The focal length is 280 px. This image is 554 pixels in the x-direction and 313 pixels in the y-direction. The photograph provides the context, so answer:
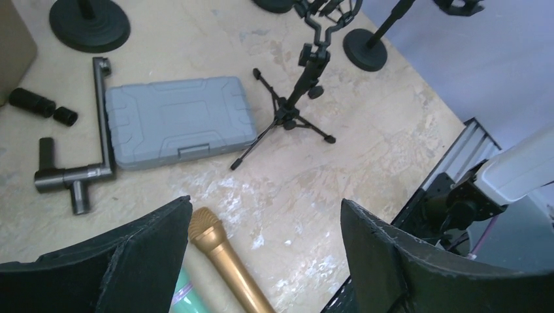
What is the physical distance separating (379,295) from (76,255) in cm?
9.0

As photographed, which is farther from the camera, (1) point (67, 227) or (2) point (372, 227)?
(1) point (67, 227)

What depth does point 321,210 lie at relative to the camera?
0.474 metres

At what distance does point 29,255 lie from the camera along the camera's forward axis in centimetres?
33.2

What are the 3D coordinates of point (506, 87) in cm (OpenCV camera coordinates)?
(47.9, -15.3, 59.0)

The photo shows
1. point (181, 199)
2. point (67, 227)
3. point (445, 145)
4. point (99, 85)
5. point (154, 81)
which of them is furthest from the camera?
point (445, 145)

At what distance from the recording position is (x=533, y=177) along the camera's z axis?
1.139 feet

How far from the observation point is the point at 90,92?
1.367 feet

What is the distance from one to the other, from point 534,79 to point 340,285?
55.3 cm

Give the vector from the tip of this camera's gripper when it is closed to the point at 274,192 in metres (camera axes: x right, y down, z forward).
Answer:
(-0.004, 0.031, 0.309)

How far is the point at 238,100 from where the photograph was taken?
43.7 centimetres

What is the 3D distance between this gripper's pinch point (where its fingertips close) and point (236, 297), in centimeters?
27.8

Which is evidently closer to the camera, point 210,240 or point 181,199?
point 181,199

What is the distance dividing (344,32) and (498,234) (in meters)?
0.544

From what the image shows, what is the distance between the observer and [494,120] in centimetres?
64.5

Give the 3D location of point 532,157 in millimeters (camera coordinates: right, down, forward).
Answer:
(308, -2, 340)

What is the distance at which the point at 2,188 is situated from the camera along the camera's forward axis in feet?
1.131

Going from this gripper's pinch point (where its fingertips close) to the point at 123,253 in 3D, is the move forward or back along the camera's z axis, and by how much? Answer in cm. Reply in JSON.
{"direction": "back", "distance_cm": 6.8}

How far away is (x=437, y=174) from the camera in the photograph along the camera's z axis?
0.581m

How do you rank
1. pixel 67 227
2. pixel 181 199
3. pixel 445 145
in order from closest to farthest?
pixel 181 199 → pixel 67 227 → pixel 445 145

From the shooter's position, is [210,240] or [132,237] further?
[210,240]

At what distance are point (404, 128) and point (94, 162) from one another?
572 mm

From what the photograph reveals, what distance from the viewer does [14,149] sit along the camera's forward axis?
362 mm

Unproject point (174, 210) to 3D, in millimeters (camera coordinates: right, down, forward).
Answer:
(-46, 22, 120)

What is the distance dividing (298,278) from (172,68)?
0.398 meters

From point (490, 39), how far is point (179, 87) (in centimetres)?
61.0

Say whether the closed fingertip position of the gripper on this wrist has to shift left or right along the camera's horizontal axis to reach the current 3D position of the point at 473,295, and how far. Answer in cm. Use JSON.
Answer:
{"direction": "right", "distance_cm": 4.3}
